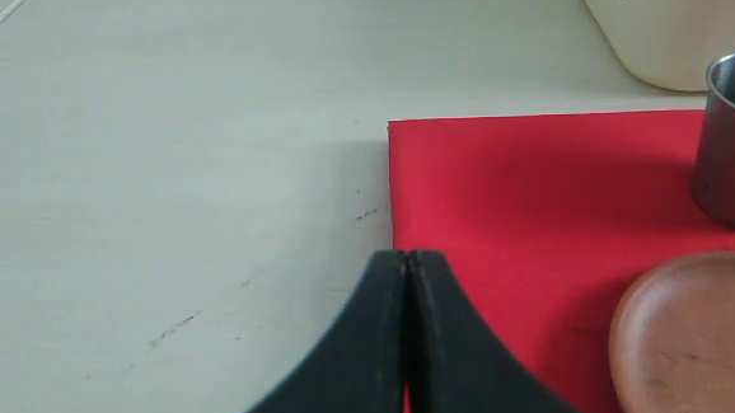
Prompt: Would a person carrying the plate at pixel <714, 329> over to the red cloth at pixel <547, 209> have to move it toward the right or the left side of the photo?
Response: Left.

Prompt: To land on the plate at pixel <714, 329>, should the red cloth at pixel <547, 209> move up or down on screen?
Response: Down.

